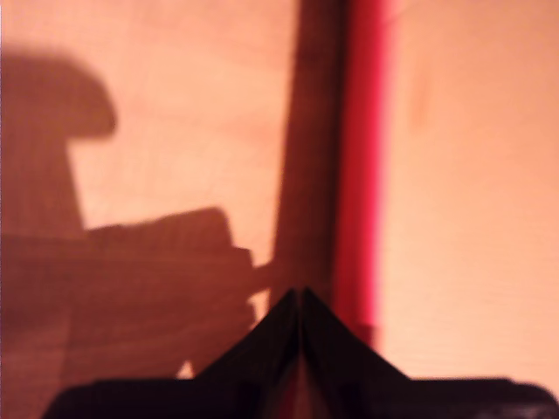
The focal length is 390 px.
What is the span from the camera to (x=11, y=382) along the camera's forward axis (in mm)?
114

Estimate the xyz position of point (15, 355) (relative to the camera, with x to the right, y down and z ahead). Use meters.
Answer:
(-0.079, 0.040, 0.115)

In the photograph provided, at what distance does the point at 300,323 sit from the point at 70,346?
7.2 cm

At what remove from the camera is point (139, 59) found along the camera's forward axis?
0.134 meters

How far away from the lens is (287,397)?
0.104 metres

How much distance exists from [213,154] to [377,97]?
6.4 cm

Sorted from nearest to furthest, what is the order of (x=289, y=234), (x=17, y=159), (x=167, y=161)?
(x=17, y=159)
(x=167, y=161)
(x=289, y=234)

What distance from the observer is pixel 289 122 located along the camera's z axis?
169mm

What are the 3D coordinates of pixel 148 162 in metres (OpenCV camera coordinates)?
(-0.048, -0.019, 0.137)

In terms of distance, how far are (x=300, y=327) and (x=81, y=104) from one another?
9.7 centimetres

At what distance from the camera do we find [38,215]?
0.386 feet

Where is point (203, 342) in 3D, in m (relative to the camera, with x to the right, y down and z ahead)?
(-0.032, 0.046, 0.147)

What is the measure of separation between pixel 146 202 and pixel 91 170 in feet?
0.064

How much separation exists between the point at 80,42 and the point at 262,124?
0.068 meters

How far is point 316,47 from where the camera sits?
0.177m

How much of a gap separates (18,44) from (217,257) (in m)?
0.091

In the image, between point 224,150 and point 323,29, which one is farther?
point 323,29

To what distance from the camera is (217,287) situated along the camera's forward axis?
0.150 meters

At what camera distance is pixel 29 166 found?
0.116 meters

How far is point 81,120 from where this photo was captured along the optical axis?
0.124 meters

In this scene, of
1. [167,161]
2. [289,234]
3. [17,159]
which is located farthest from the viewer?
[289,234]

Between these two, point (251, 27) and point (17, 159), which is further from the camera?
point (251, 27)
